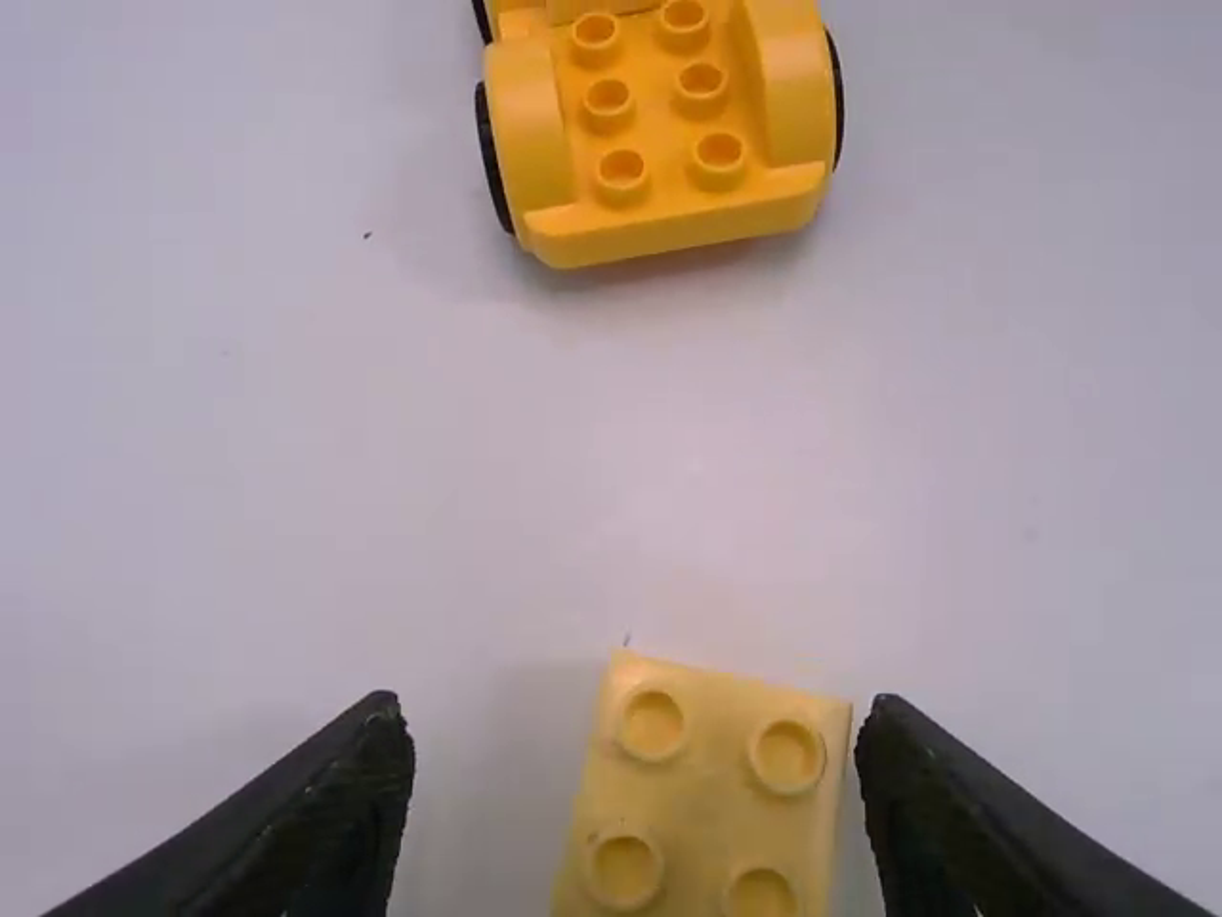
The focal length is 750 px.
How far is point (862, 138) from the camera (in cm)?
14.7
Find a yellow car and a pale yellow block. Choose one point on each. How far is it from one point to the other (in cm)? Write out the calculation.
Yellow car: pixel (680, 224), depth ≈ 12.2 cm
Pale yellow block: pixel (715, 818), depth ≈ 8.9 cm
Offset in the image plane ≈ 8.2 cm
Depth offset = 12.2 - 8.9 = 3.3 cm
Straight-line distance = √(offset in the image plane² + depth offset²) = √(8.2² + 3.3²) = 8.8 cm
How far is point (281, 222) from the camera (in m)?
0.151
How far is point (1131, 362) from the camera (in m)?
0.127
